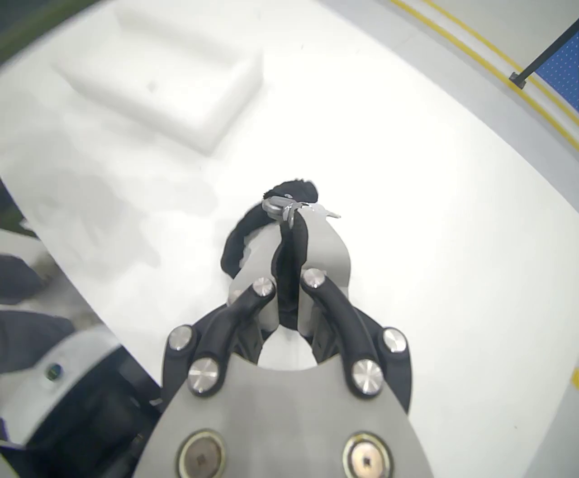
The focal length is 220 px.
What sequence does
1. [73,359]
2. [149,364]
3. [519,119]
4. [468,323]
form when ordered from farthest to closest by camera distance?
[519,119] > [73,359] > [468,323] > [149,364]

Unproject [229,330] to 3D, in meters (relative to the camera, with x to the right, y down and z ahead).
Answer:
(-0.019, 0.032, 0.069)

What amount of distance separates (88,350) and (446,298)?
892 mm

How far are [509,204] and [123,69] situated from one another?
0.619m

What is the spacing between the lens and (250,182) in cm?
28.7

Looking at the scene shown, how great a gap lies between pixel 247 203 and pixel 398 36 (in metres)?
2.225

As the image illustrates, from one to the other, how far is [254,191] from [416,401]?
315 millimetres

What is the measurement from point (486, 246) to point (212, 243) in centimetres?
37.4

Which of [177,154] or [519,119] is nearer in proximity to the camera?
[177,154]

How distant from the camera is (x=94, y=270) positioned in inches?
9.55

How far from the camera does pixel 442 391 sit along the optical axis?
24.0 cm

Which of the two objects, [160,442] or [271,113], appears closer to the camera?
[160,442]

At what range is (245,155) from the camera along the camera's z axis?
0.296 metres

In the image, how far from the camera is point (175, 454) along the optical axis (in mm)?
44

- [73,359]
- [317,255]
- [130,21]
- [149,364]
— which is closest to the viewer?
[317,255]

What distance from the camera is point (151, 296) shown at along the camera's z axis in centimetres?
24.1

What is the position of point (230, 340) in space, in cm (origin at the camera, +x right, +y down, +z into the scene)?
(-1.8, 3.4, 6.7)

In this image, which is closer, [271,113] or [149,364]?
[149,364]

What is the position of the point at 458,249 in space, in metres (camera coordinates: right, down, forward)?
(0.234, 0.025, 0.289)

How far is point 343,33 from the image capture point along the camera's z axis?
377 millimetres

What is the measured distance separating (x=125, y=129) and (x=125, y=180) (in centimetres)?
7.9

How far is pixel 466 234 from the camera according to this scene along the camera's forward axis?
29.6cm

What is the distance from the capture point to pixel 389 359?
63 mm
